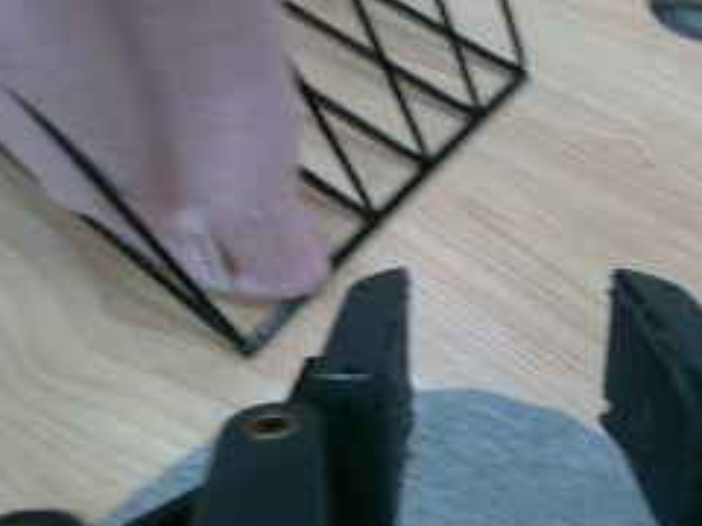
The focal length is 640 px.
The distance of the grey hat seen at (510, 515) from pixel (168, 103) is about 5.6 inches.
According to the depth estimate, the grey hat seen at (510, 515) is 6.7 inches from the camera.
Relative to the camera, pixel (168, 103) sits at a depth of 6.6 inches.
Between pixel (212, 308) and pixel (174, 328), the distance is 0.6 inches.
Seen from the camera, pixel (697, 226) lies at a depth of 8.5 inches.
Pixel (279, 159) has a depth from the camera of 7.3 inches.
